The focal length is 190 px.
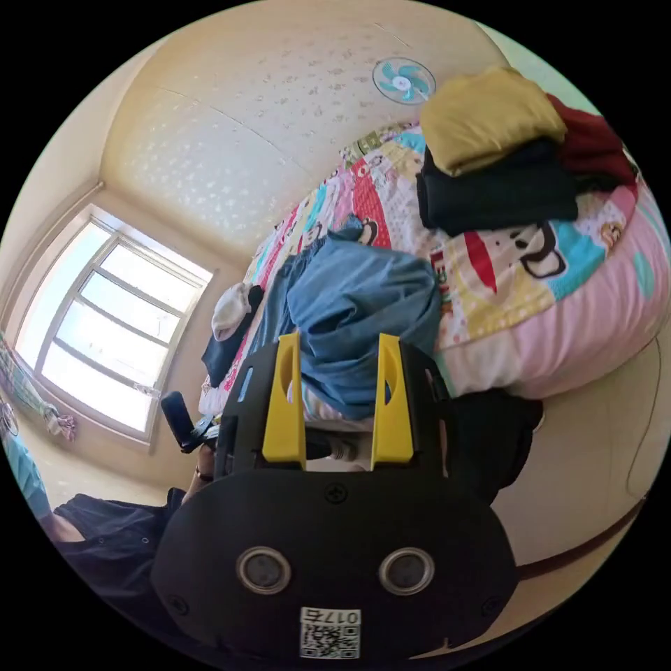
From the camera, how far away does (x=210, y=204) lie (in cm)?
143.6

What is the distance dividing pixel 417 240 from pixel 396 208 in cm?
18.8

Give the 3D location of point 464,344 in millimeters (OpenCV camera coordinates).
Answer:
(168, 1, 222)

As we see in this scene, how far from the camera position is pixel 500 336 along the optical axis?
190 mm

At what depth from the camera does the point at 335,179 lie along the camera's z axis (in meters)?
1.099

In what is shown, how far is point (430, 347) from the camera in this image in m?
0.248

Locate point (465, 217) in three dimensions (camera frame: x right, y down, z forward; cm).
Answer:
(21.2, -20.6, 23.9)

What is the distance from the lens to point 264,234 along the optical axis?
5.947 feet

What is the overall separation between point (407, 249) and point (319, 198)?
116.1 cm

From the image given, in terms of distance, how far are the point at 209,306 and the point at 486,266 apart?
2220mm

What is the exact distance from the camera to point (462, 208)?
0.758 feet

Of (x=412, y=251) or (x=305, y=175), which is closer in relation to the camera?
(x=412, y=251)

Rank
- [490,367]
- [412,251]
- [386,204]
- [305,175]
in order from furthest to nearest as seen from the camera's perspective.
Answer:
[305,175]
[386,204]
[412,251]
[490,367]

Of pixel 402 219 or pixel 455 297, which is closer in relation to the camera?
pixel 455 297

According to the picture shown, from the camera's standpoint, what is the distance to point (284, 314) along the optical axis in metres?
0.596

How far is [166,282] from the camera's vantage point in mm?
1665

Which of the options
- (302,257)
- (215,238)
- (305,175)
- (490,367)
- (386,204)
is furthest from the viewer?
(215,238)

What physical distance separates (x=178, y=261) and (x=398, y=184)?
2367 mm

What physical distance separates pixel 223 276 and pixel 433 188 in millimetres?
2311

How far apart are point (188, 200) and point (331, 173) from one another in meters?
1.495

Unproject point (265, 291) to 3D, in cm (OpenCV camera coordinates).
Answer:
(-37.3, -27.9, 97.6)

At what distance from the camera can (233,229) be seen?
1.729 m

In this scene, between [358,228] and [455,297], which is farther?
[358,228]
